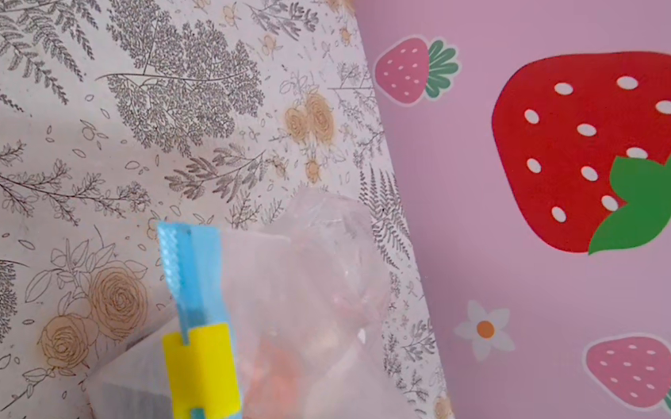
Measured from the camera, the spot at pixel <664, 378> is 55.5 centimeters away.
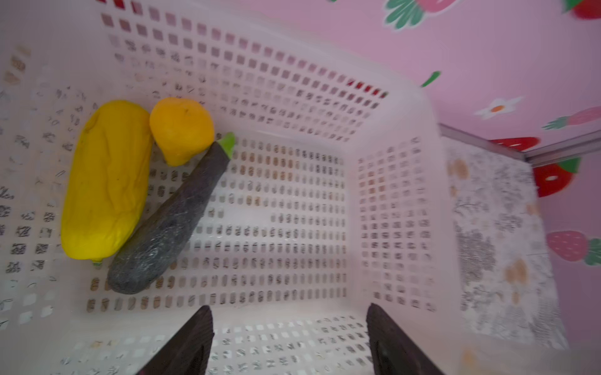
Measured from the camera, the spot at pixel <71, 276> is 17.4 centimeters away.
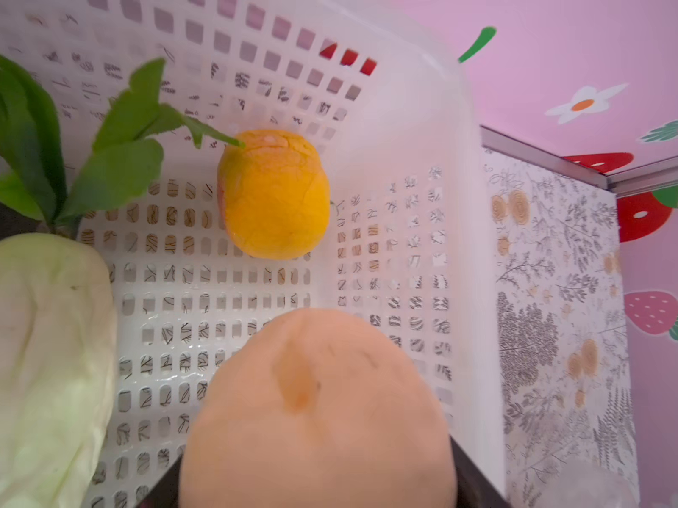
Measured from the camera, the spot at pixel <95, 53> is 11.0 centimeters away.
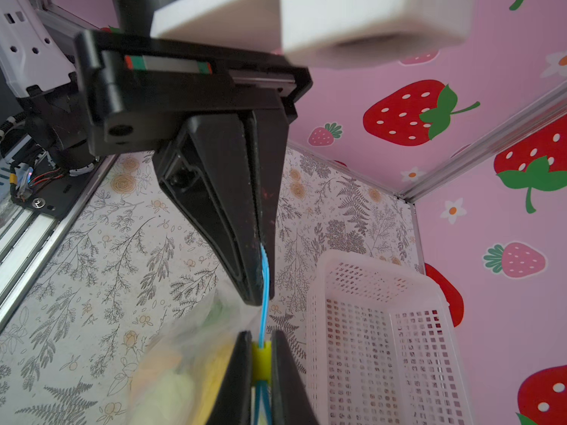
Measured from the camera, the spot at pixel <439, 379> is 45.5 centimeters away.
